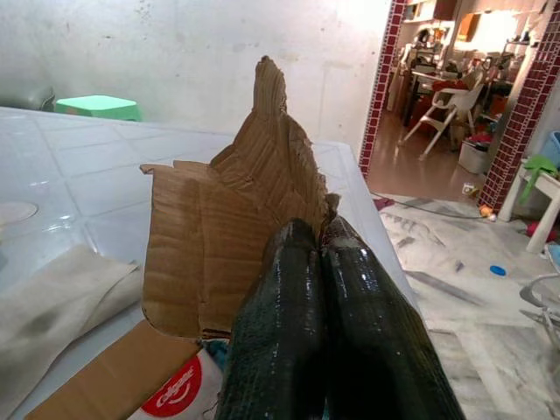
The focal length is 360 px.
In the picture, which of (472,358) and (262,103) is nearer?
(262,103)

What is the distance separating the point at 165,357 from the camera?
0.579ft

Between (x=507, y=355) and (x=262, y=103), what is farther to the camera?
(x=507, y=355)

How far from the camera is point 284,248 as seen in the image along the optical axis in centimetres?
7.5

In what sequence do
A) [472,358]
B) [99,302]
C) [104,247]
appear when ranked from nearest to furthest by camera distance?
[99,302] → [104,247] → [472,358]

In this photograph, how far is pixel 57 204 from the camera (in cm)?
36.9

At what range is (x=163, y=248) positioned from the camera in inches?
5.30

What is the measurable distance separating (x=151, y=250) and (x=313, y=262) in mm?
84

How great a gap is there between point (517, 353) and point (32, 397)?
1.432 m

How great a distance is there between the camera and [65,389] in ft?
0.526

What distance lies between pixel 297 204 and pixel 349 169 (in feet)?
1.521

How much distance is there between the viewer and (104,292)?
247mm

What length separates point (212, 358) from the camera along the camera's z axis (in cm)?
18.2

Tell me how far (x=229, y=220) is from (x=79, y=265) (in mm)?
182

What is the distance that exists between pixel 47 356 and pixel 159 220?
0.392 feet

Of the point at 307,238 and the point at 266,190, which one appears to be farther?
the point at 266,190

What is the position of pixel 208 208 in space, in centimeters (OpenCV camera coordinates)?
(-2.9, 0.1, 15.0)

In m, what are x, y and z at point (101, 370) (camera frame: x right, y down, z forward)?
(-0.083, 0.077, 0.167)

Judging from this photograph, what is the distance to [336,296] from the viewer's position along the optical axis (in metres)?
0.066

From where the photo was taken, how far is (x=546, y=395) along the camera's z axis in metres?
1.059

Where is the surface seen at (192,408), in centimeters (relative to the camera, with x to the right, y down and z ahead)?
(-4.0, 9.4, 16.5)

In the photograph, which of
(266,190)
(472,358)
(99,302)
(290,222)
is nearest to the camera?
(290,222)

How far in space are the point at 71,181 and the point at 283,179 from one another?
378 mm
